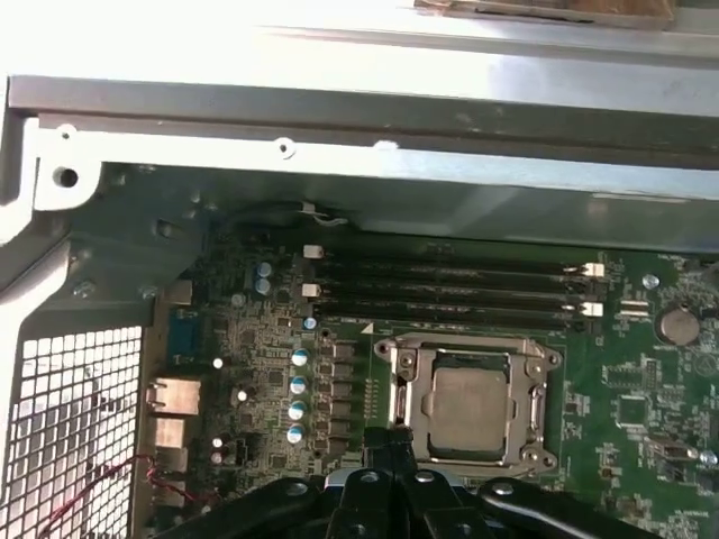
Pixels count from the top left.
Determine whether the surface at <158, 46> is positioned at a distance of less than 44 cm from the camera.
Yes
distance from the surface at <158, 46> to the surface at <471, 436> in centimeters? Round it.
About 30 cm
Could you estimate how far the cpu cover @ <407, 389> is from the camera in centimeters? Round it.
About 24 cm
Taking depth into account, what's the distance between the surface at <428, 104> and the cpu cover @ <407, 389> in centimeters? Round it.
About 17 cm
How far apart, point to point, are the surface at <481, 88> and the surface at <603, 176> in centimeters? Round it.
About 20 cm
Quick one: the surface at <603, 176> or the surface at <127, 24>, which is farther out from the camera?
The surface at <127, 24>
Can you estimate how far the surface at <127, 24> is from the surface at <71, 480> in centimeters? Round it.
About 26 cm
